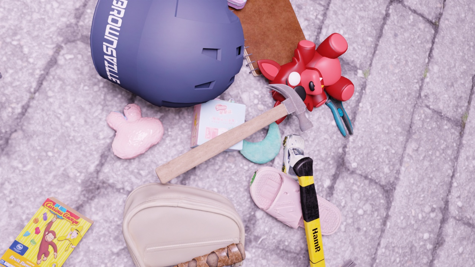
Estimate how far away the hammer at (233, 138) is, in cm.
65.9
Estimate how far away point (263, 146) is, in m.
0.732
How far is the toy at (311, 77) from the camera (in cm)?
75.6
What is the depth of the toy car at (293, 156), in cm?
76.9
